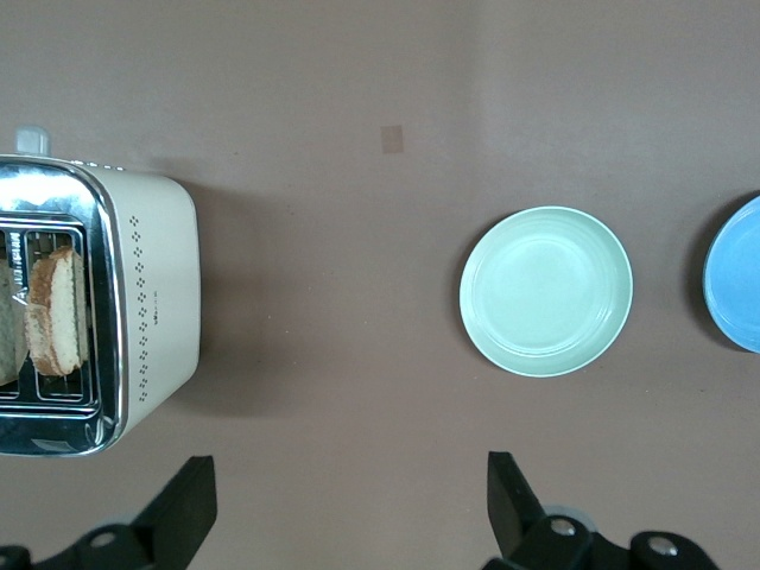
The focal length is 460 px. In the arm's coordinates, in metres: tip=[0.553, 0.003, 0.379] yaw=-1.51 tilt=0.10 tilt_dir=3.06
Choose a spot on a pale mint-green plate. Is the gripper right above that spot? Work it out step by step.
Pale mint-green plate: pixel (548, 279)
Going straight down, the gripper lands at: (379, 282)
Offset right in the picture: about 0.198 m
Offset up in the picture: about 0.001 m
Picture right, in the arm's axes = (cos(yaw), sin(yaw)) = (cos(-1.51), sin(-1.51)) = (0.061, -0.998)
Picture up, in the arm's axes = (-sin(yaw), cos(yaw)) = (0.998, 0.061)
Move = offset right * picture right + offset up * picture up = 0.198 * (0.061, -0.998) + 0.001 * (0.998, 0.061) = (0.013, -0.198) m
New position = tip + move = (0.553, 0.003) + (0.013, -0.198) = (0.566, -0.195) m
Length of the move = sqrt(0.013^2 + (-0.198)^2) = 0.198 m
Lined up (within 0.02 m)? 0.198 >= 0.02, so no
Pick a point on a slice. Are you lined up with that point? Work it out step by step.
Slice: pixel (54, 317)
Going straight down, the gripper lands at: (379, 282)
Offset right in the picture: about -0.230 m
Offset up in the picture: about 0.016 m (measured parallel to the ground, though from here the point appears below the landing spot)
Picture right, in the arm's axes = (cos(yaw), sin(yaw)) = (cos(-1.51), sin(-1.51)) = (0.061, -0.998)
Picture up, in the arm's axes = (-sin(yaw), cos(yaw)) = (0.998, 0.061)
Move = offset right * picture right + offset up * picture up = -0.230 * (0.061, -0.998) + 0.016 * (0.998, 0.061) = (0.002, 0.231) m
New position = tip + move = (0.553, 0.003) + (0.002, 0.231) = (0.555, 0.234) m
Length of the move = sqrt(0.002^2 + 0.231^2) = 0.231 m
Lined up (within 0.02 m)? 0.231 >= 0.02, so no
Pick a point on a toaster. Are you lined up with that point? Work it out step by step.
Toaster: pixel (131, 226)
Going straight down, the gripper lands at: (379, 282)
Offset right in the picture: about -0.202 m
Offset up in the picture: about 0.078 m
Picture right, in the arm's axes = (cos(yaw), sin(yaw)) = (cos(-1.51), sin(-1.51)) = (0.061, -0.998)
Picture up, in the arm's axes = (-sin(yaw), cos(yaw)) = (0.998, 0.061)
Move = offset right * picture right + offset up * picture up = -0.202 * (0.061, -0.998) + 0.078 * (0.998, 0.061) = (0.066, 0.206) m
New position = tip + move = (0.553, 0.003) + (0.066, 0.206) = (0.619, 0.209) m
Length of the move = sqrt(0.066^2 + 0.206^2) = 0.216 m
Lined up (within 0.02 m)? 0.216 >= 0.02, so no
